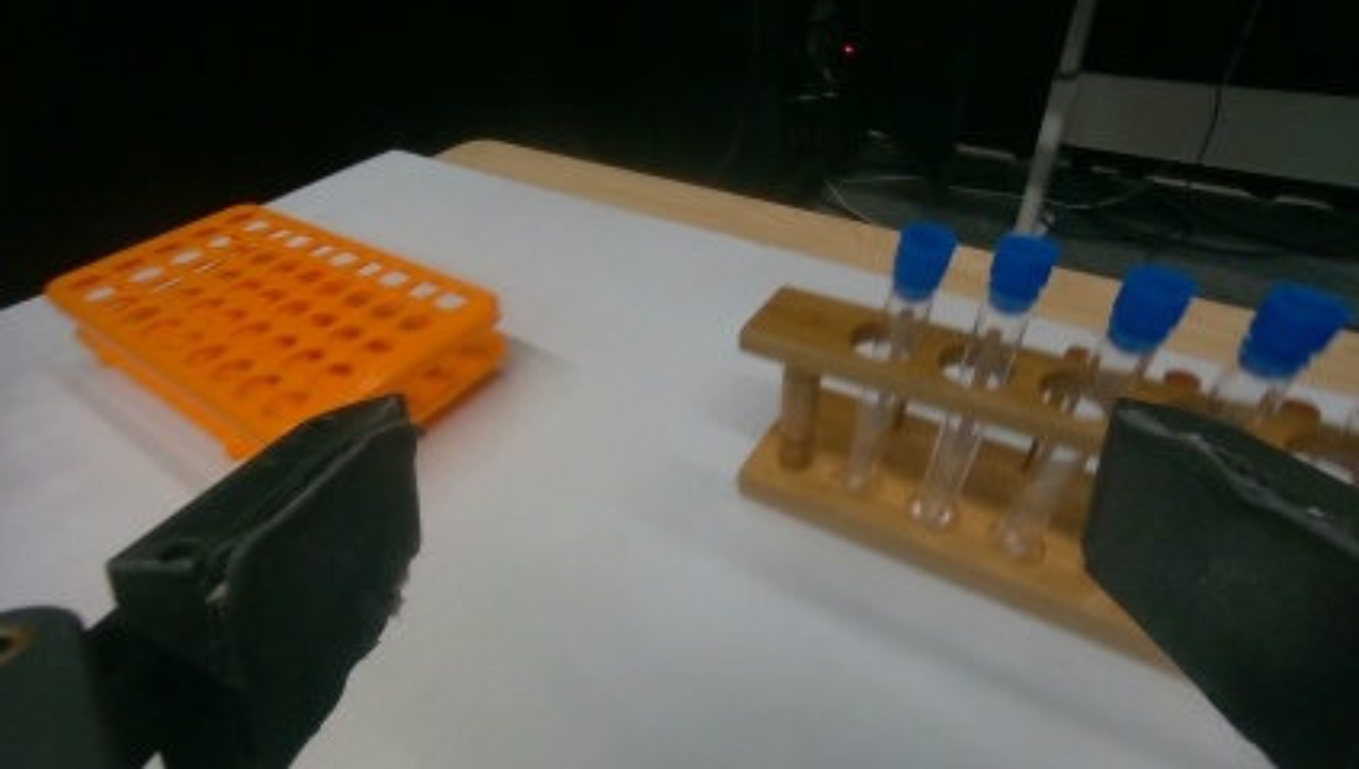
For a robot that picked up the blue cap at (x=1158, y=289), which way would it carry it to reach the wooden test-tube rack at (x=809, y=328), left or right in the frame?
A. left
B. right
A
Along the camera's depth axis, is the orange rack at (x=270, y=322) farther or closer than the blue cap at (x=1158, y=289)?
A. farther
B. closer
A
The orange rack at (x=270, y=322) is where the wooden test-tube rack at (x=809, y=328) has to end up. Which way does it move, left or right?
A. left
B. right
A
